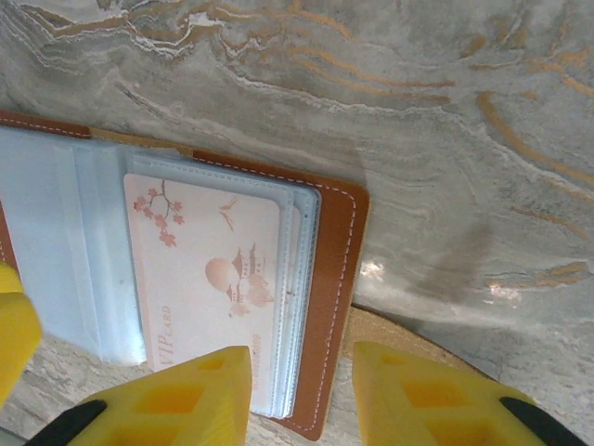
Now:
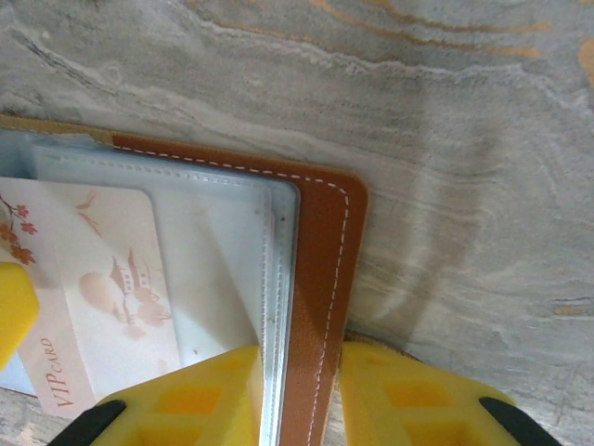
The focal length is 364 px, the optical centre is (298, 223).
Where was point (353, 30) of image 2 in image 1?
[333, 84]
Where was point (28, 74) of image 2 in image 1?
[122, 110]
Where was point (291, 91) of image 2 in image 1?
[295, 122]
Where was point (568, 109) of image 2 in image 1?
[475, 136]
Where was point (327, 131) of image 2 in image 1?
[318, 149]
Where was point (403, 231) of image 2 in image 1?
[372, 221]
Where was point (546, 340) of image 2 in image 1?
[482, 308]
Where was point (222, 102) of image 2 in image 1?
[249, 129]
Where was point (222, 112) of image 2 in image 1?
[249, 136]
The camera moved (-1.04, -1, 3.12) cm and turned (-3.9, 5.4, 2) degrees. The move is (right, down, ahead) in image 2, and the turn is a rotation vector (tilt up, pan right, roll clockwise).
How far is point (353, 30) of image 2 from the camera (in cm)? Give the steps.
In image 1: (333, 84)
Lens distortion: small
Without the rotation = (333, 84) rotated by (3.9, -5.4, -2) degrees = (294, 55)
Shift in x = 294 - 353 = -59 px
Pixels from centre = 294 - 298 = -4 px
Depth = (focal length · move right - pixels from centre · move ahead) / shift = (364 · (-1.04) - (-4) · 3.12) / (-59) = (-378.56 - (-12.48)) / (-59) = -366.08 / (-59) = 6.2 cm
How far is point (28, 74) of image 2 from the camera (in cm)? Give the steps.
In image 1: (122, 110)
Lens distortion: small
Without the rotation = (122, 110) rotated by (3.9, -5.4, -2) degrees = (68, 83)
Shift in x = 68 - 28 = 40 px
Pixels from centre = 68 - 298 = -230 px
Depth = (focal length · move right - pixels from centre · move ahead) / shift = (364 · (-1.04) - (-230) · 3.12) / 40 = (-378.56 - (-717.6)) / 40 = 339.04 / 40 = 8.5 cm
